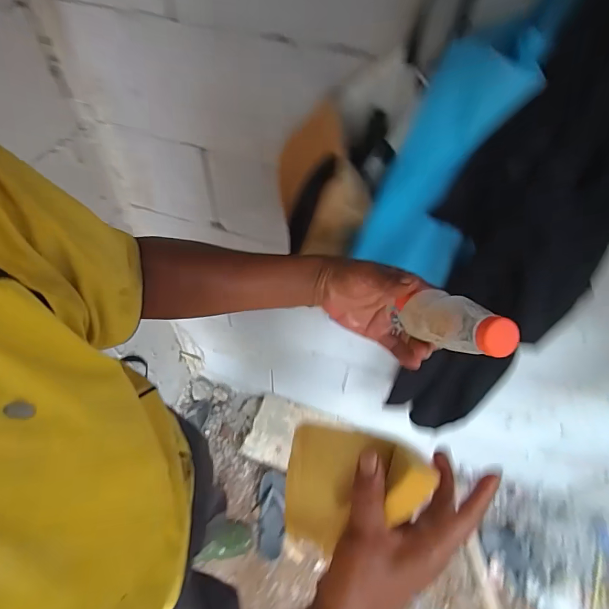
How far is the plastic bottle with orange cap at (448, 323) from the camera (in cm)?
30.5
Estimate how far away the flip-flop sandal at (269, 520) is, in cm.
125.4
